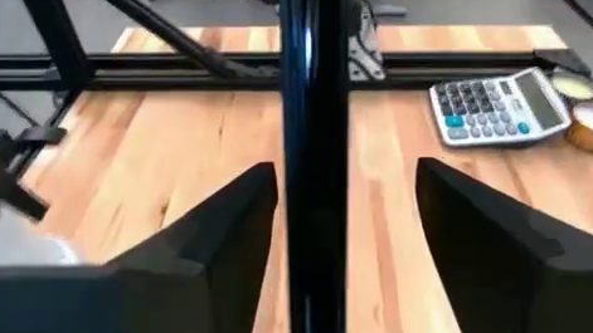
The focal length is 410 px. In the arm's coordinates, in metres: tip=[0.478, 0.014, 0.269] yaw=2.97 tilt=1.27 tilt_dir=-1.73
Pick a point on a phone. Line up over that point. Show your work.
Phone: at (314, 76)
Where the gripper would land: (347, 183)
Gap right in the picture ≈ -0.008 m
Gap up in the picture ≈ -0.006 m (measured in the arm's xy plane; from this camera angle, the point appears above the landing spot)
Picture right, in the arm's axes = (cos(yaw), sin(yaw)) = (cos(2.97), sin(2.97)) = (-0.985, 0.171)
Picture up, in the arm's axes = (-sin(yaw), cos(yaw)) = (-0.171, -0.985)
Move = gap right · picture right + gap up · picture up = -0.008 · (-0.985, 0.171) + (-0.006) · (-0.171, -0.985) = (0.009, 0.005) m
Target = tip + move = (0.478, 0.014) + (0.009, 0.005) = (0.487, 0.019) m
Distance to move = √(0.009² + 0.005²) = 0.010 m
Lined up before moving (within 0.02 m)? 0.010 < 0.02, so yes
